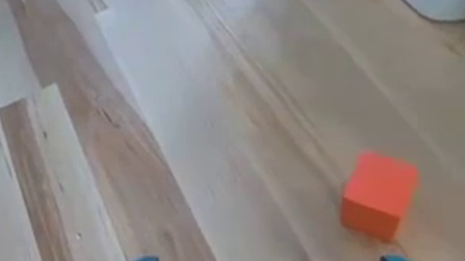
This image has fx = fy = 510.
The red cube is at a depth of 245 mm.
Edge to edge, the red cube spans 32 mm.
